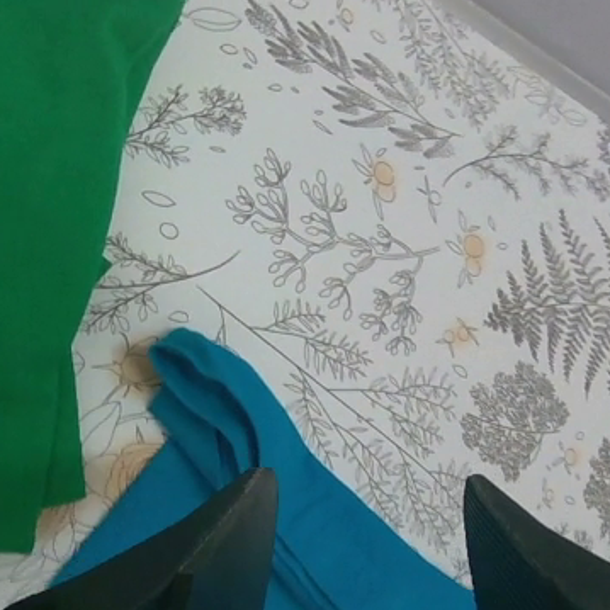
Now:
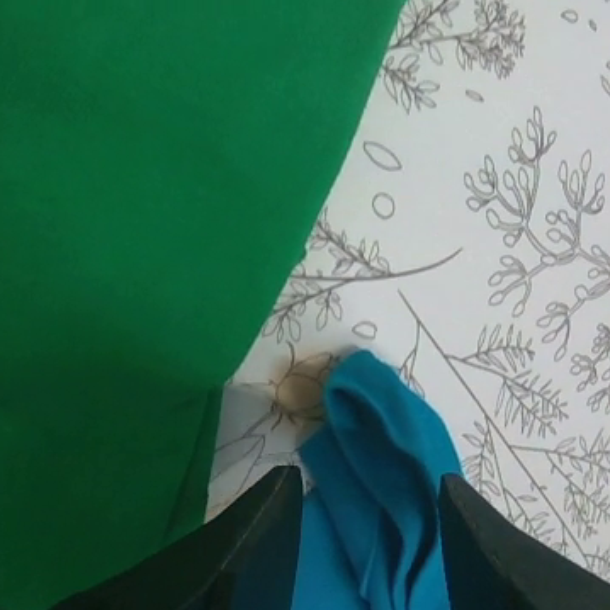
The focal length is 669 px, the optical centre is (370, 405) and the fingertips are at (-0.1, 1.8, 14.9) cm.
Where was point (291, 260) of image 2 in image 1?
[94, 265]
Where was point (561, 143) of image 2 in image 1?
[297, 168]
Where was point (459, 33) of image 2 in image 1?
[193, 112]
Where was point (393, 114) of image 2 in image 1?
[159, 171]
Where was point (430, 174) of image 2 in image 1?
[199, 204]
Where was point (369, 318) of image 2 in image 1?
[180, 308]
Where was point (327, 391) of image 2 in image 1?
[159, 363]
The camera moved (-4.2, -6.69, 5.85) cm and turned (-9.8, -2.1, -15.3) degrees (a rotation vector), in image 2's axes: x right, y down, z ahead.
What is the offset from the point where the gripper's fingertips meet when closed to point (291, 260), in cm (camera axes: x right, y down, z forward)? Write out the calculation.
Match in image 1: (94, 265)
Lens distortion: small
Without the rotation = (94, 265) rotated by (9.8, 2.1, 15.3) degrees = (170, 74)
Parallax in y = 74 - 260 = -186 px
Pixels from centre = 74 - 405 = -331 px
Depth = (focal length * move down - pixels from centre * move ahead) / parallax = (669 * (-6.69) - (-331) * 5.85) / (-186) = (-4475.61 - (-1936.35)) / (-186) = -2539.26 / (-186) = 13.7 cm
Right of the camera = (x - centre x) * depth / focal length = (291 - 370) * 13.7 / 669 = -1.6 cm
Down from the camera = (y - centre y) * depth / focal length = (260 - 405) * 13.7 / 669 = -3.0 cm
Offset = (right, down, depth) - fingertips = (-1.6, -3.0, 13.7) - (-0.1, 1.8, 14.9) = (-1.5, -4.8, -1.2) cm
Between the fingers? no
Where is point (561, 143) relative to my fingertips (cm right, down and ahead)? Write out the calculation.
Match in image 1: (297, 168)
Lens distortion: small
Without the rotation = (297, 168) rotated by (9.8, 2.1, 15.3) degrees = (403, 22)
Parallax in x = 403 - 561 = -158 px
Pixels from centre = 403 - 370 = 33 px
Depth = (focal length * move right - pixels from centre * move ahead) / parallax = (669 * (-4.2) - 33 * 5.85) / (-158) = (-2809.8 - 193.05) / (-158) = -3002.85 / (-158) = 19.0 cm
Right of the camera = (x - centre x) * depth / focal length = (561 - 370) * 19.0 / 669 = 5.4 cm
Down from the camera = (y - centre y) * depth / focal length = (143 - 405) * 19.0 / 669 = -7.4 cm
Offset = (right, down, depth) - fingertips = (5.4, -7.4, 19.0) - (-0.1, 1.8, 14.9) = (5.5, -9.2, 4.1) cm
Between the fingers? no
